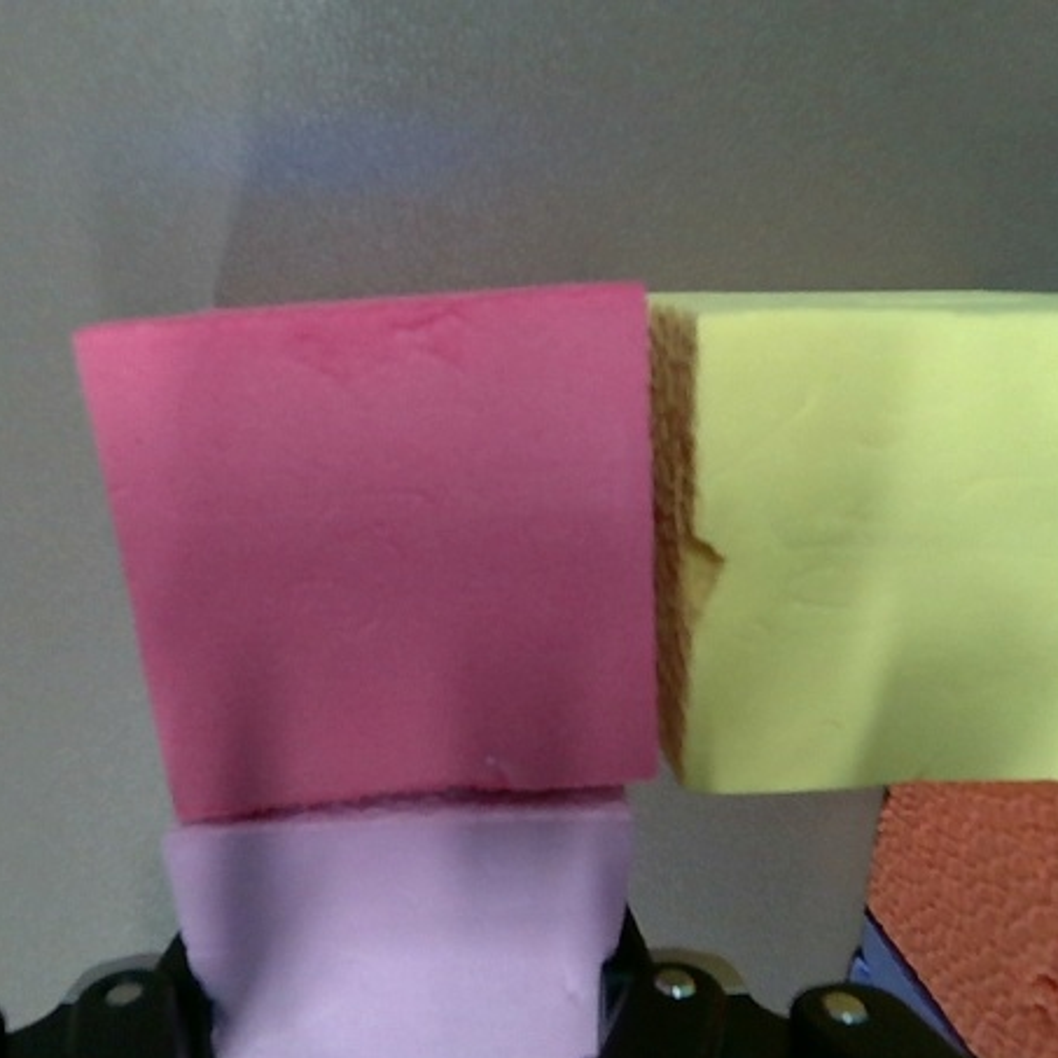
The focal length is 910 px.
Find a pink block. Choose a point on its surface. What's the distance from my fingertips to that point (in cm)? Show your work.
Where the fingertips would meet: at (418, 893), depth: about 16.4 cm
Pink block: at (398, 956), depth: about 11.7 cm
Forward = object depth - fingertip depth = 11.7 - 16.4 = -4.7 cm
Right of the fingertips: about 0.0 cm
Down from the fingertips: about -0.9 cm
Distance = sqrt(forward^2 + right^2 + down^2) = sqrt((-4.7)^2 + 0.0^2 + (-0.9)^2) = 4.8 cm
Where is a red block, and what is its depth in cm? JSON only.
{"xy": [374, 550], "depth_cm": 9.8}
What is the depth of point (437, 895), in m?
0.114
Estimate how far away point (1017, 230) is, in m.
0.148
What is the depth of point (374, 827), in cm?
11.1
